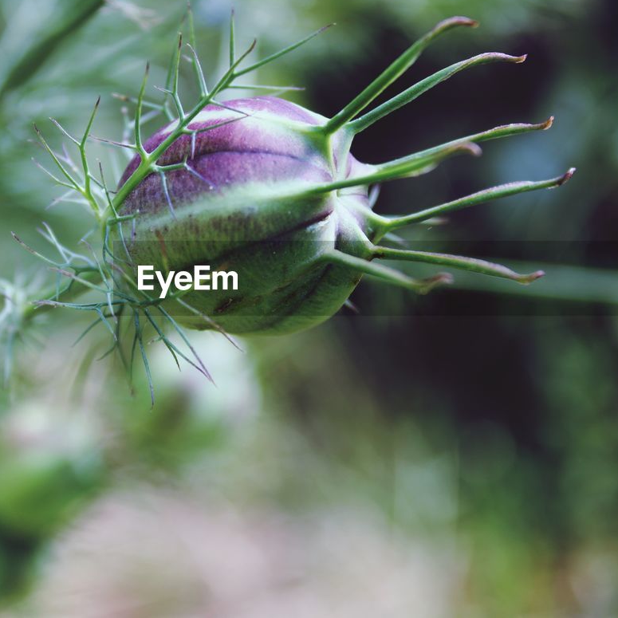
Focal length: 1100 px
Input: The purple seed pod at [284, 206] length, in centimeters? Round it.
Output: close to 4 cm
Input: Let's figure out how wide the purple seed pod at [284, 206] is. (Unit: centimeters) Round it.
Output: That'd be about 3 cm.
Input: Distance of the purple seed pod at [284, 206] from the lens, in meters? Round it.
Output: I'd estimate 0.11 m.
